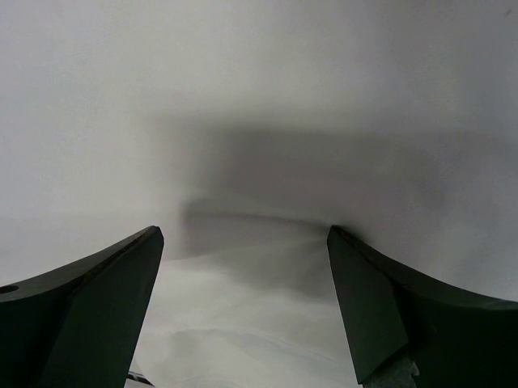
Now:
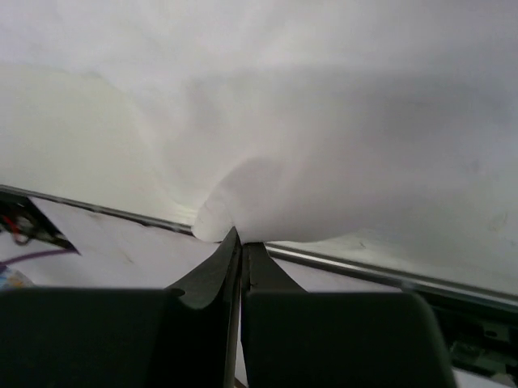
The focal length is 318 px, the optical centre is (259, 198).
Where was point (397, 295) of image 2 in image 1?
on the gripper
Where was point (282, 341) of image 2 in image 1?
on the gripper
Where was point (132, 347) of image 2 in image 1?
on the gripper
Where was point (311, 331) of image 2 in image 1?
on the gripper
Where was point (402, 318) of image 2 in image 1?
on the gripper
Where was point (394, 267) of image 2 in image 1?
out of view
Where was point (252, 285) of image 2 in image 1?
on the gripper
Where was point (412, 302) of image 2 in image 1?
on the gripper
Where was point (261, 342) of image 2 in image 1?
on the gripper
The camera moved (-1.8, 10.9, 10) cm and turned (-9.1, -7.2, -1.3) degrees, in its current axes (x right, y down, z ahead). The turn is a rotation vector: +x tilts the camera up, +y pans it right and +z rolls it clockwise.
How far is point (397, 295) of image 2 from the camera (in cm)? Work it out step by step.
Same point in image 1: it moves with the camera, so can't triangulate
Estimated depth ≈ 3.4 cm
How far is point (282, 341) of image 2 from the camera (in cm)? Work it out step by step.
Same point in image 1: it moves with the camera, so can't triangulate
Estimated depth ≈ 3.1 cm
